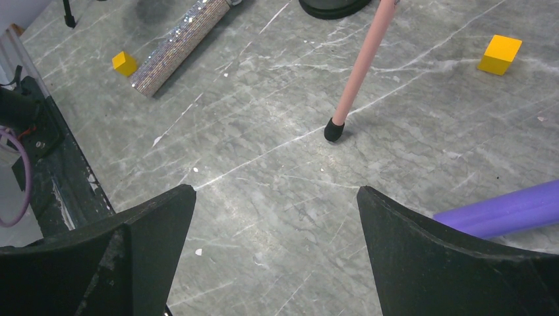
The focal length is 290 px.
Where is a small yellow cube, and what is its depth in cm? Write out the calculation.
Position in the image: (503, 47)
Edge pixels: (487, 48), (511, 60)
Span in the image = √((511 - 487)² + (60 - 48)²) = 27 px
Real span ≈ 2.4 cm
Depth = focal length · real span / span in the image = 290 · 2.4 / 27 = 25.8 cm
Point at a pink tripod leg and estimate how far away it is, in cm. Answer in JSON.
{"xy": [344, 105], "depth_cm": 29.0}
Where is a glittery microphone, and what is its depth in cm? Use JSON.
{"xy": [198, 21], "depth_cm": 41.1}
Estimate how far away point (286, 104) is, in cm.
36.8
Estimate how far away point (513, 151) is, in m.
0.274
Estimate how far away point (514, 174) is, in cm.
26.9
